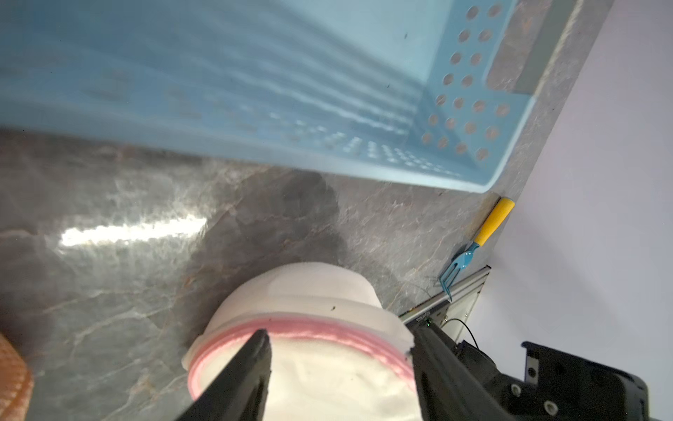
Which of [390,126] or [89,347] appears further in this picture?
[390,126]

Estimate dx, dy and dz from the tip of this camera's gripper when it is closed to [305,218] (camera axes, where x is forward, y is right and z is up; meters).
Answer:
(0.096, -0.028, 0.043)

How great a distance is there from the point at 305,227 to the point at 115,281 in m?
0.12

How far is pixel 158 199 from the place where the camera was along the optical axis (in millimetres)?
127

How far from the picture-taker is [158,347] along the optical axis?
0.16 meters

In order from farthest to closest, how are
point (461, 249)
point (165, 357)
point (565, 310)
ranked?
point (565, 310) > point (461, 249) > point (165, 357)

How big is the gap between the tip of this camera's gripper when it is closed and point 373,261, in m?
0.19

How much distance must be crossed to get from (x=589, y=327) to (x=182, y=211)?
0.74m

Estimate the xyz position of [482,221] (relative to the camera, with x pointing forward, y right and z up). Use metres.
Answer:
(0.450, 0.272, -0.024)

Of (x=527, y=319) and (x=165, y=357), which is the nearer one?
(x=165, y=357)

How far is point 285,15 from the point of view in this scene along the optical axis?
12.4cm

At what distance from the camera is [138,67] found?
0.330ft

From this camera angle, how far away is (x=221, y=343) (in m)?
0.13

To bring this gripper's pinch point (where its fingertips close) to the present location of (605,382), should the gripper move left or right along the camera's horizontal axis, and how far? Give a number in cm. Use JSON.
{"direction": "right", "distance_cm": 14.9}

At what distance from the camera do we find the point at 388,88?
18.5 cm

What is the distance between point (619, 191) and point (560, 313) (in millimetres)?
263

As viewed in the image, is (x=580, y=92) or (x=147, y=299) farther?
(x=580, y=92)

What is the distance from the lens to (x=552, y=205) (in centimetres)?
51.1

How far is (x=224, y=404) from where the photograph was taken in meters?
0.06

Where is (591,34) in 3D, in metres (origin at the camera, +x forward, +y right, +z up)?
(0.410, 0.437, 0.282)

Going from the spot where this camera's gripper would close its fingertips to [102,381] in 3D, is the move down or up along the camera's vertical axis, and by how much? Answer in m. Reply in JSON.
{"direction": "down", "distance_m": 0.051}

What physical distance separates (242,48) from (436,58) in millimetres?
157

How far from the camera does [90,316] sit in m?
0.13

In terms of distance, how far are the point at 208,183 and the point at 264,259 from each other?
70 mm

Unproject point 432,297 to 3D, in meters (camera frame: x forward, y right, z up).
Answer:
(0.455, 0.179, -0.161)

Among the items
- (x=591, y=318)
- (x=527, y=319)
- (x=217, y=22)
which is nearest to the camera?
(x=217, y=22)
